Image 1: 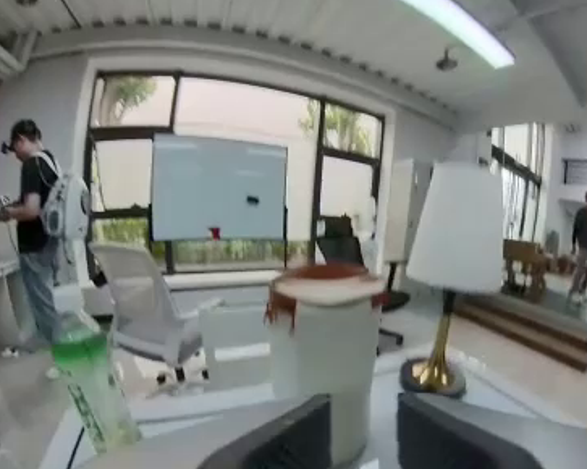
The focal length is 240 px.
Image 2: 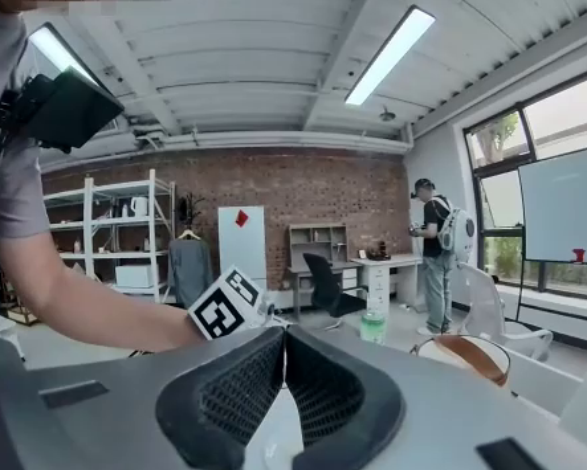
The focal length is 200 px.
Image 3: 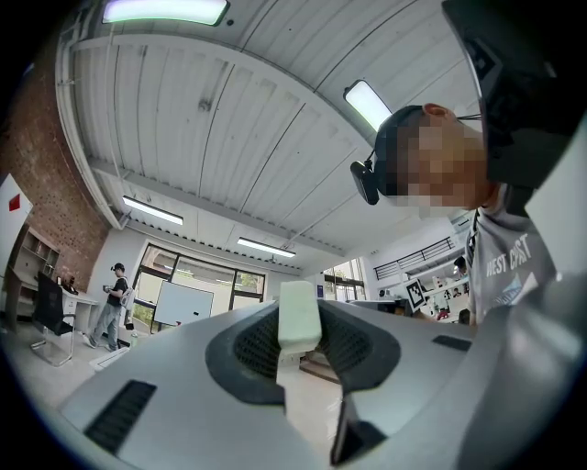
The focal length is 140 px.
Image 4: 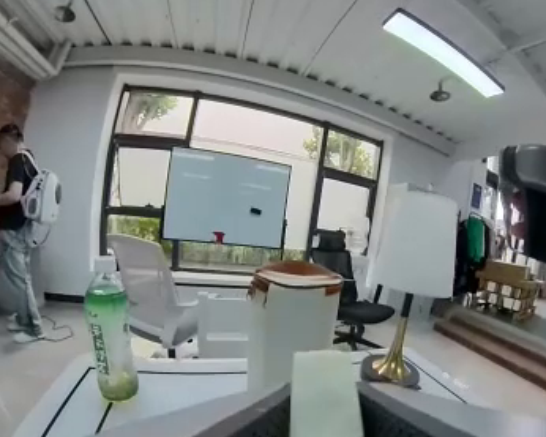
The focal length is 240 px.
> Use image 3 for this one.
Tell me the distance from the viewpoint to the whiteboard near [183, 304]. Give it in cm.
230.6 cm
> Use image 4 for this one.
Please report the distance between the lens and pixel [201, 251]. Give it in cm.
297.3 cm
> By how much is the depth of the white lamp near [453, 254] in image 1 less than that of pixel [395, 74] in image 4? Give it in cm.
203.5 cm
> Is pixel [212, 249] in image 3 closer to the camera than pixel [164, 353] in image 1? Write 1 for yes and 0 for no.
0
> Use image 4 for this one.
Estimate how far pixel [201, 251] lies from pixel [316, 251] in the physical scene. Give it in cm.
148.0 cm
